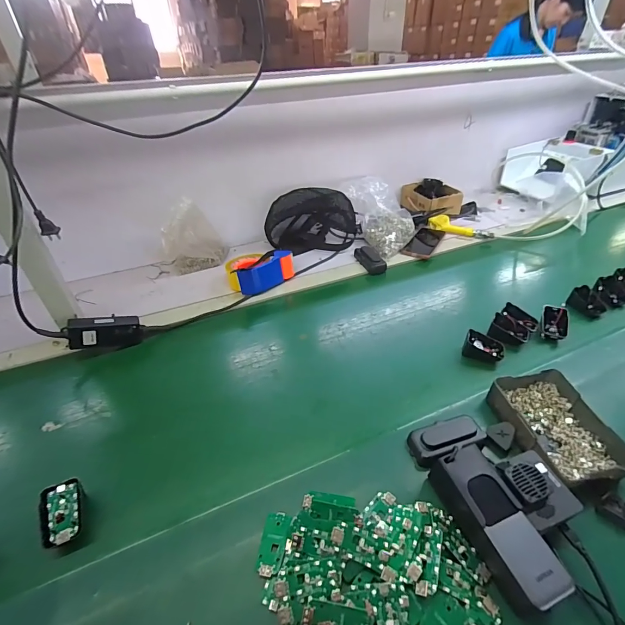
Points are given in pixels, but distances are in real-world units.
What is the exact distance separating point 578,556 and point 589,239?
1.156m

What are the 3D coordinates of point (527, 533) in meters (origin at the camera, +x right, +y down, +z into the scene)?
(0.230, 0.236, 0.374)

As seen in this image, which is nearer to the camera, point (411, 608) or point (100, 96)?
point (411, 608)

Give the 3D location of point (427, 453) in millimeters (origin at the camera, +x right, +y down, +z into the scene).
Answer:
(155, 190, 471)

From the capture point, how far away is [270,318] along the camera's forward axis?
2.717 feet

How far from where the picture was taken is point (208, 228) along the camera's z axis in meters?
0.879

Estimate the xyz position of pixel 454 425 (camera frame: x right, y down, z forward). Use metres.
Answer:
(0.203, 0.162, 0.500)

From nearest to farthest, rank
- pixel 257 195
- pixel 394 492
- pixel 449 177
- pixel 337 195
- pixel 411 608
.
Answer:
pixel 411 608 < pixel 394 492 < pixel 337 195 < pixel 257 195 < pixel 449 177

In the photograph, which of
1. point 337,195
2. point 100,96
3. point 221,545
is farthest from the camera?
point 337,195

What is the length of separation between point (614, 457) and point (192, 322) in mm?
741

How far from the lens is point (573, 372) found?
60.7 cm

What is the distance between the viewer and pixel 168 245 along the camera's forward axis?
82.7 cm

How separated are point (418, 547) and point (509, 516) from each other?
10.7 centimetres

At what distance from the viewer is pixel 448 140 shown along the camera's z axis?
1.113m

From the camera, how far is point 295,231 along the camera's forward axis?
102.1 cm

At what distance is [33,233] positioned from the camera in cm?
54.7

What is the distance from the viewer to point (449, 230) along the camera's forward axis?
1010 millimetres

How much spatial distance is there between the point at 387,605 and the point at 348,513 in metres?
0.093

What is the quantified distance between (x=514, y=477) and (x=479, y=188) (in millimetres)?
1096

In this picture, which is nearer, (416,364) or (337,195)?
(416,364)

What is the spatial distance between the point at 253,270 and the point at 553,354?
62.3cm

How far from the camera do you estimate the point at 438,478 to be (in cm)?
43.8

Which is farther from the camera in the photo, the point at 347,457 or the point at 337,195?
the point at 337,195
